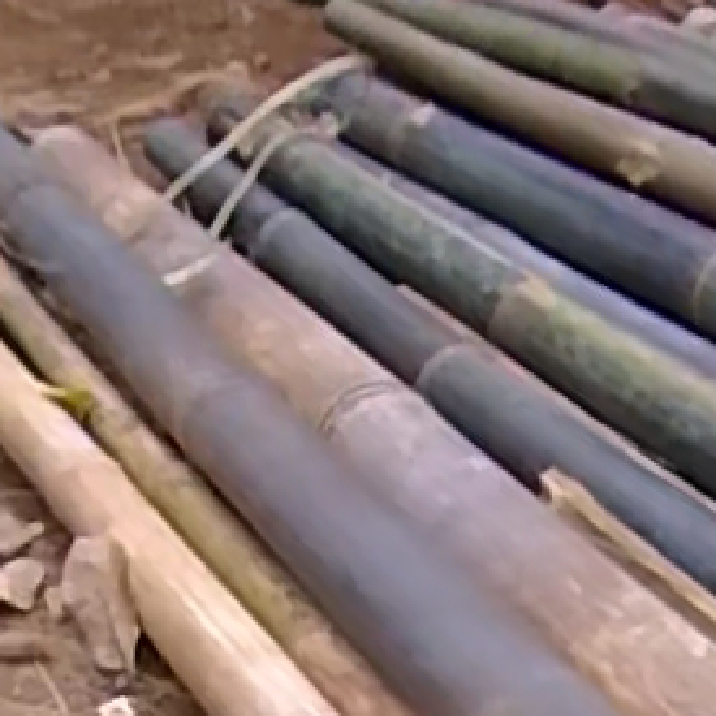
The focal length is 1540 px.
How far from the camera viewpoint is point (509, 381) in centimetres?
135.0

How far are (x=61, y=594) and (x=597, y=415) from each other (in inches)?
18.78

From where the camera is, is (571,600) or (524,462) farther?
(524,462)

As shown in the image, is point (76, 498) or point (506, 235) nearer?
point (76, 498)

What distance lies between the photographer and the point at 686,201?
150.2 cm

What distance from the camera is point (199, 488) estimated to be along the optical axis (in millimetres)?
1127

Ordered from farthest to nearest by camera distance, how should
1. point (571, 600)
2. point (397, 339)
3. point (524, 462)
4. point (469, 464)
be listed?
point (397, 339), point (524, 462), point (469, 464), point (571, 600)

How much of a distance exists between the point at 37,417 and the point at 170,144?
0.77 meters

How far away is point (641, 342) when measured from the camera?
4.259ft

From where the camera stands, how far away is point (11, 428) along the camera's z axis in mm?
1308

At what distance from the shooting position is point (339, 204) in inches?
62.75

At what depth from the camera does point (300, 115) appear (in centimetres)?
185.1

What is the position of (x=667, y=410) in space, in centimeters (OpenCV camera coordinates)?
(24.0, 4.1, 119.7)

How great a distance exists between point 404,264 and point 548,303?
0.23 m

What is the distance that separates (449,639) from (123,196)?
1066 mm

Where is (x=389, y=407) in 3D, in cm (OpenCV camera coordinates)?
(2.4, 3.8, 119.2)

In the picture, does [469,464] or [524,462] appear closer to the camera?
[469,464]

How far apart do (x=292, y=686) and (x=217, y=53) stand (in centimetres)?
204.2

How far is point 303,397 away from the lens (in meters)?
1.28

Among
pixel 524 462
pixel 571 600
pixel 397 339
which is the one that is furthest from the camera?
pixel 397 339

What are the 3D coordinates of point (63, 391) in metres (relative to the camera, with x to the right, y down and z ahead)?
(-0.250, 0.029, 1.320)

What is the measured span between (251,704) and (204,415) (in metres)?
0.27

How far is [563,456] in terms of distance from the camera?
1.25 meters
